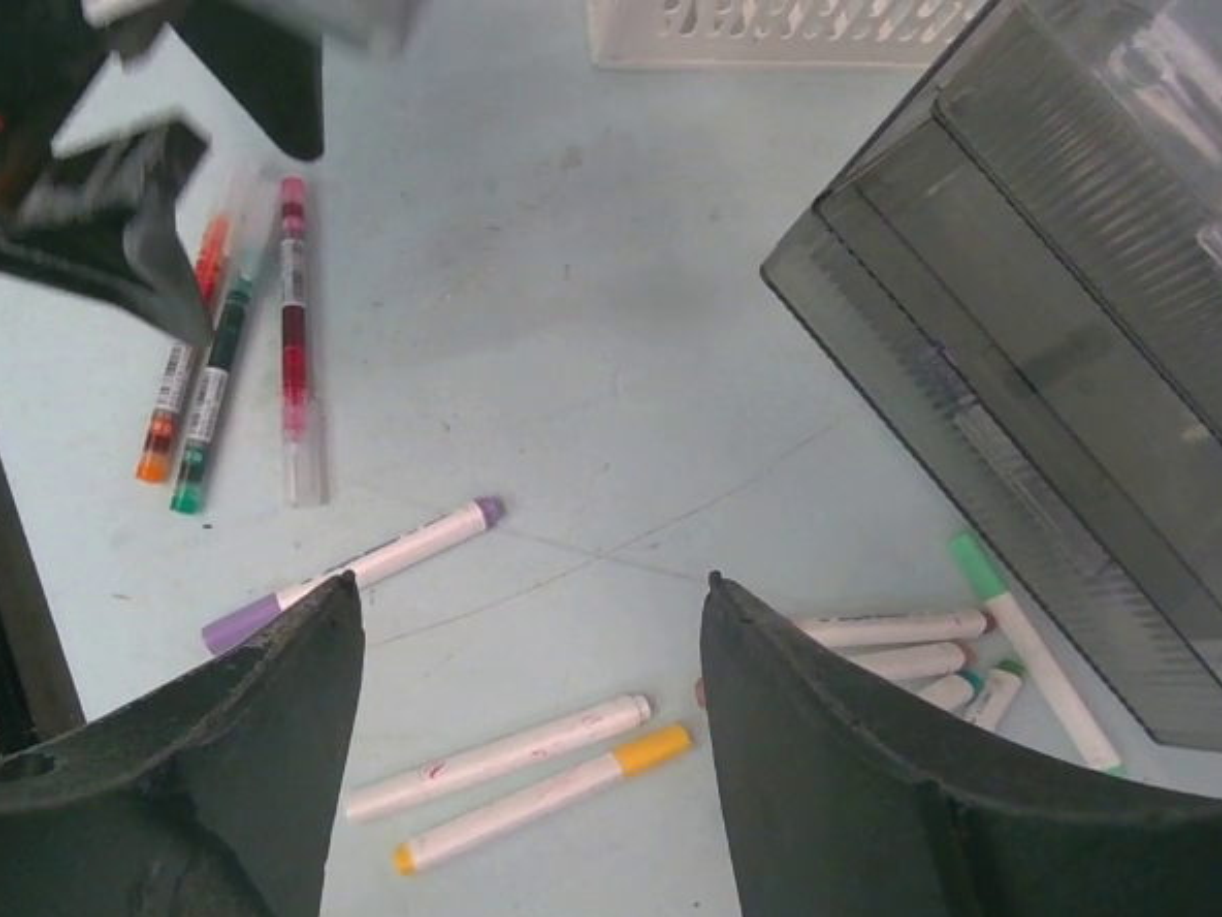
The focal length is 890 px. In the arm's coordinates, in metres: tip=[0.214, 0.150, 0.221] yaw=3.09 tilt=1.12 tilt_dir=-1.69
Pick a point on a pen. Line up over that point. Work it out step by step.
Pen: at (304, 459)
Spot straight below the gripper: (452, 655)
Gap right in the picture: about -0.061 m
Gap up in the picture: about 0.076 m
Picture right, in the arm's axes = (cos(yaw), sin(yaw)) = (cos(3.09), sin(3.09)) = (-0.999, 0.052)
Picture up, in the arm's axes = (-sin(yaw), cos(yaw)) = (-0.052, -0.999)
Move = gap right * picture right + gap up * picture up = -0.061 * (-0.999, 0.052) + 0.076 * (-0.052, -0.999) = (0.057, -0.079) m
Target = tip + move = (0.214, 0.150) + (0.057, -0.079) = (0.271, 0.071) m
Distance to move = sqrt(0.057^2 + (-0.079)^2) = 0.097 m
Lined up to begin with (within 0.02 m)? 0.097 >= 0.02, so no
